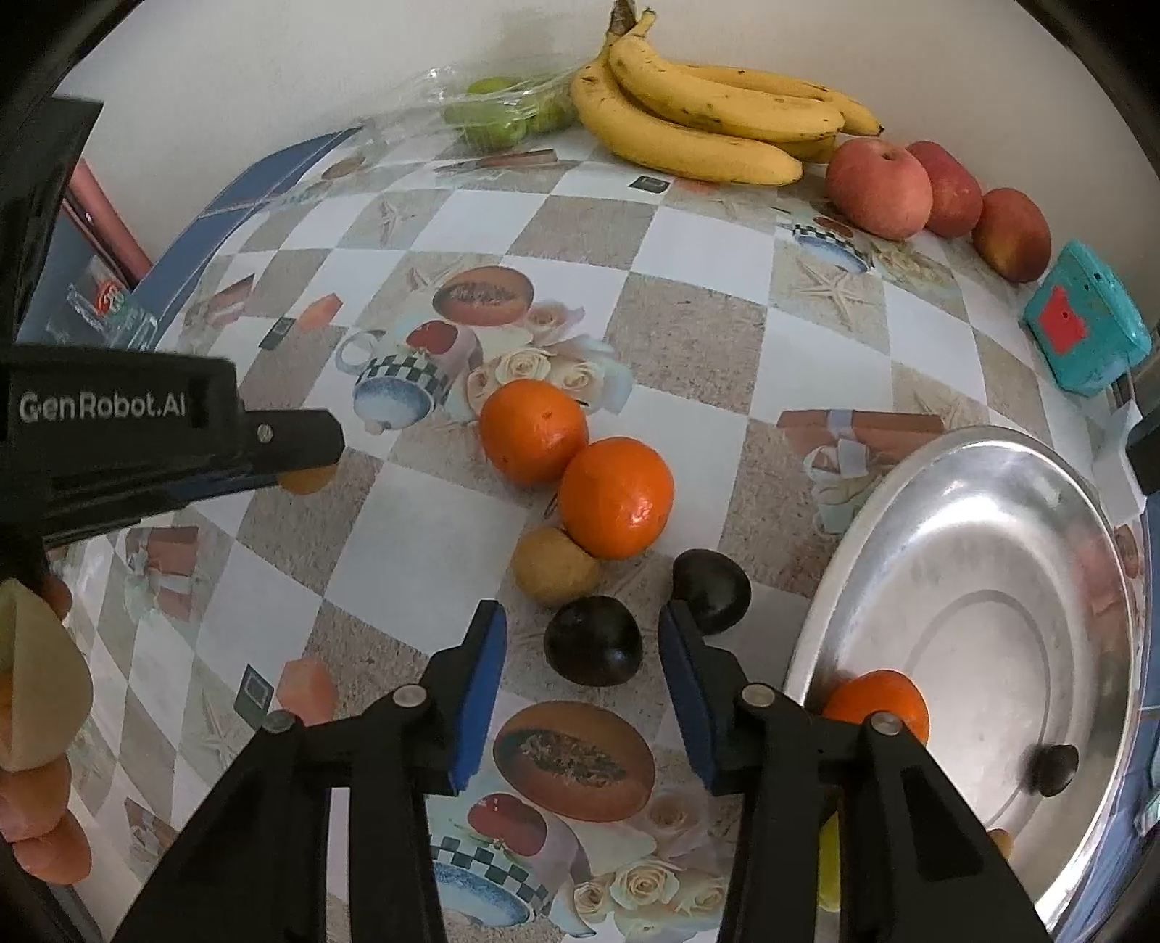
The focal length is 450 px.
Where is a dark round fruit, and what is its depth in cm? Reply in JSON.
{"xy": [594, 646], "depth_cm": 11.6}
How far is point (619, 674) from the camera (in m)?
0.12
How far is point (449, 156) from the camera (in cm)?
26.4
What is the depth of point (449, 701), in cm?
7.6
